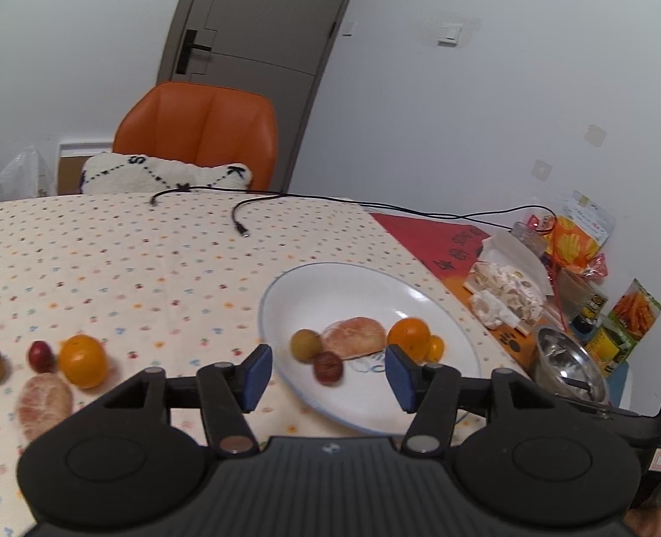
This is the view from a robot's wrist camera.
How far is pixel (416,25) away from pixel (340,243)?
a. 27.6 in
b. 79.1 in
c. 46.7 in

c.

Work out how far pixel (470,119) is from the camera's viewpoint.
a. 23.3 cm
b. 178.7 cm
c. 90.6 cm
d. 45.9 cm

c.

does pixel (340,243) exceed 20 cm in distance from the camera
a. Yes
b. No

a.

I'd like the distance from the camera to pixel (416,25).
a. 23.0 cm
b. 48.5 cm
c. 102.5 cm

c.

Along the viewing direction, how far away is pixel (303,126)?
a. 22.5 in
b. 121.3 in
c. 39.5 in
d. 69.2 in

d.

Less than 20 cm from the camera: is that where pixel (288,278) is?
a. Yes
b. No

b.

